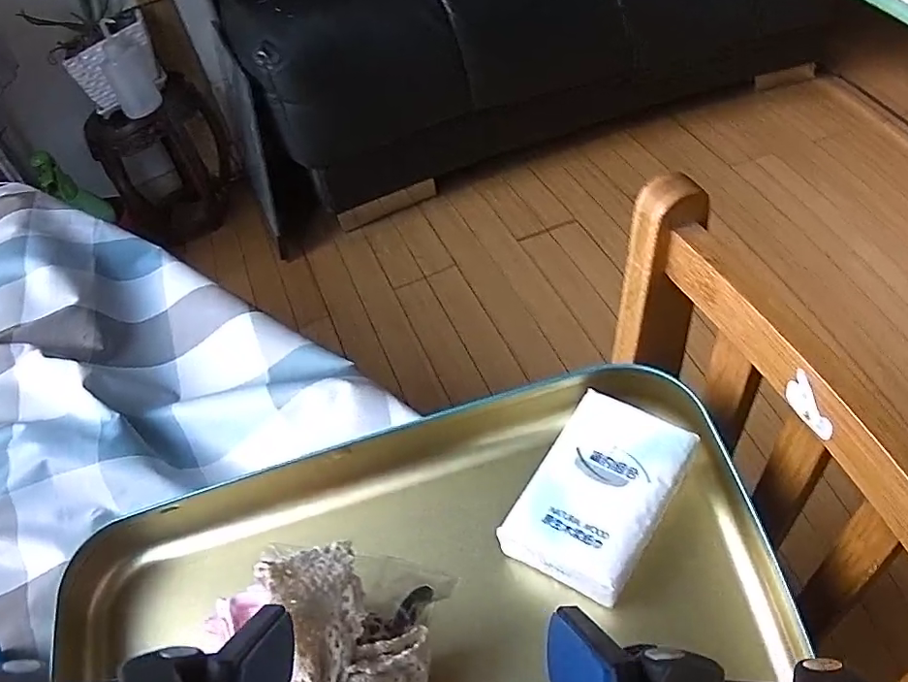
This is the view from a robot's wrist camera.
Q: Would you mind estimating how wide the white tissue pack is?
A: 5.1 cm
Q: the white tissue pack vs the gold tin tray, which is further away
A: the gold tin tray
